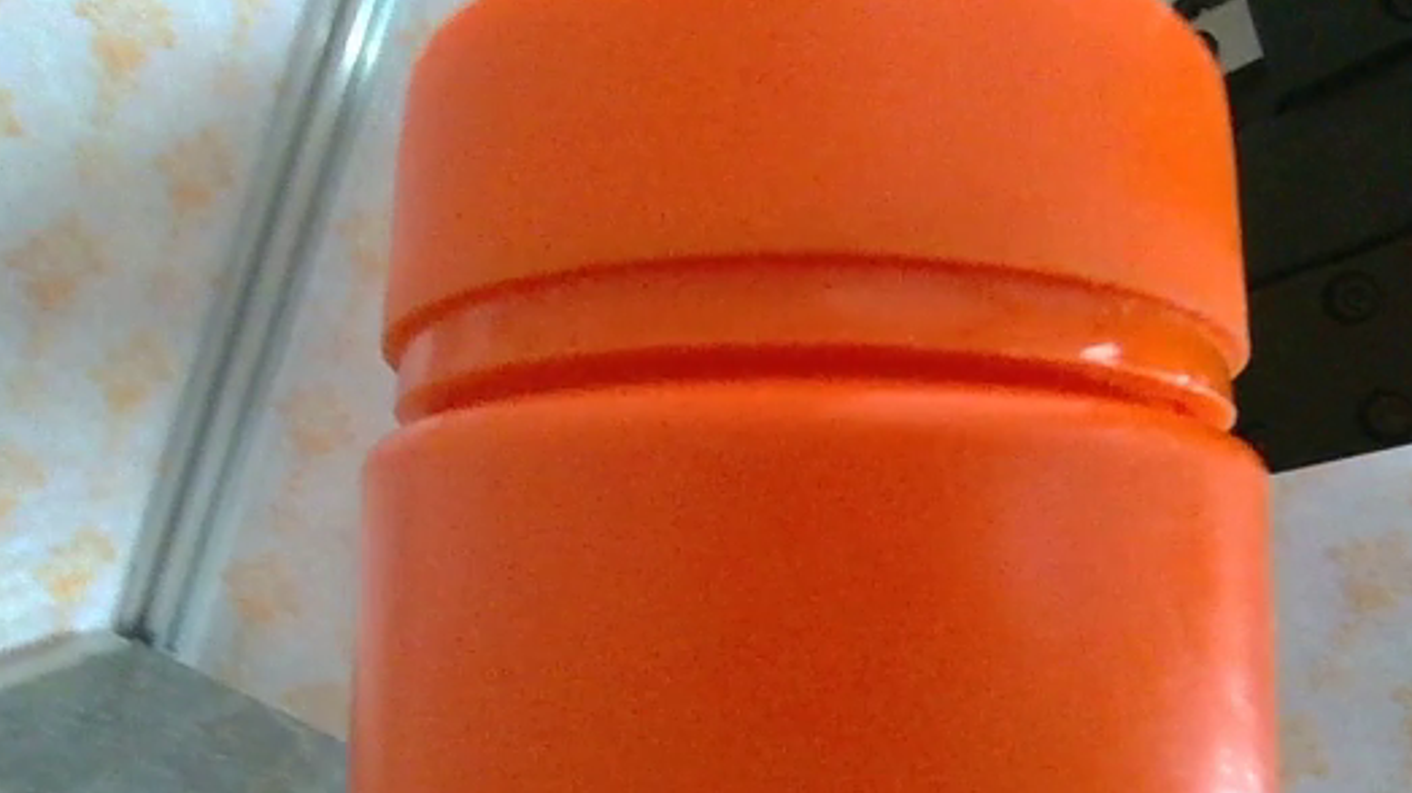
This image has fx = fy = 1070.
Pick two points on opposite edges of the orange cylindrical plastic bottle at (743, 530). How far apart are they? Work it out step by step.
True size ≈ 5.0 cm
Endpoints: (368, 530), (1264, 530)
Apparent size = 1264 - 368 = 896 px
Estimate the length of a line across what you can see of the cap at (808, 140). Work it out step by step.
True size ≈ 4.9 cm
Endpoints: (404, 138), (1231, 144)
Apparent size = sqrt((1231 - 404)^2 + (144 - 138)^2) = 827 px
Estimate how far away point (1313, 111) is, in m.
0.129
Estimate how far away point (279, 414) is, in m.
0.690
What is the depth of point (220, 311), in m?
0.657
